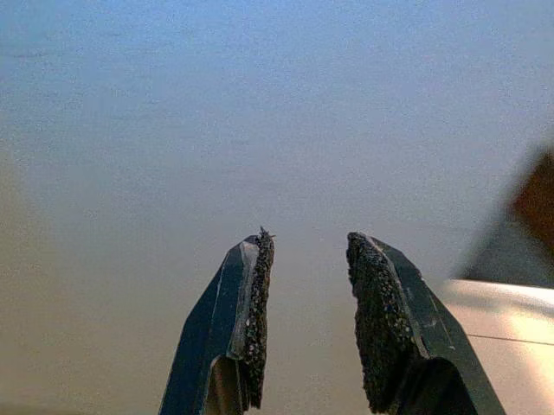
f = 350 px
(1) Find the distance between point (14, 29) and the camera. Use m.
Solution: 0.235 m
(2) I want to know how far point (386, 346) is from the camera. Use m.
Solution: 0.076 m
(3) Looking at this photo, is point (132, 106) farther from the camera than point (416, 19)?
Solution: Yep
(4) Checking: how far is point (132, 106) from point (416, 19) in m?
Solution: 0.198 m
